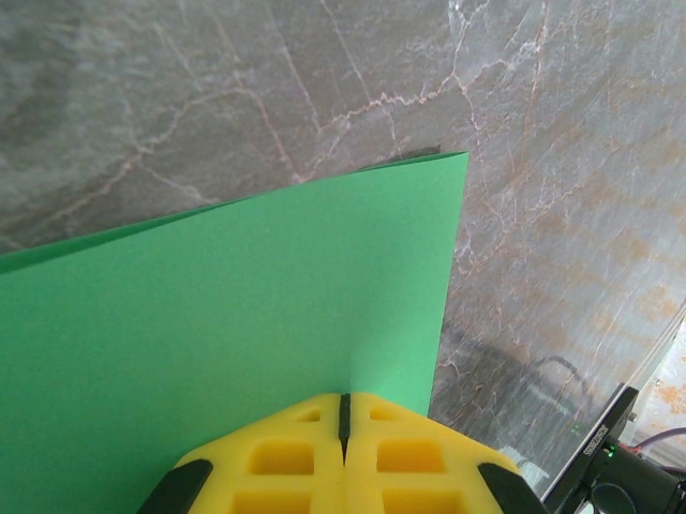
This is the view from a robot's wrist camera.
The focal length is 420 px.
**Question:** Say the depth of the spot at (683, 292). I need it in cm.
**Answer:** I'd estimate 48.2 centimeters.

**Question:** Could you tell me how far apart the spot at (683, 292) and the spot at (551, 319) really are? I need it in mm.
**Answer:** approx 433 millimeters

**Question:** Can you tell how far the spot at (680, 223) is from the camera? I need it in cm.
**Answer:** It's 30.4 centimeters away.

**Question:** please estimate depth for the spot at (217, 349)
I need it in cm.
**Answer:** Maybe 6.5 centimeters.

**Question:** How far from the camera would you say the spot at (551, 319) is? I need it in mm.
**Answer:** Around 179 millimeters.

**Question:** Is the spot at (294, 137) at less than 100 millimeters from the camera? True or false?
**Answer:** True

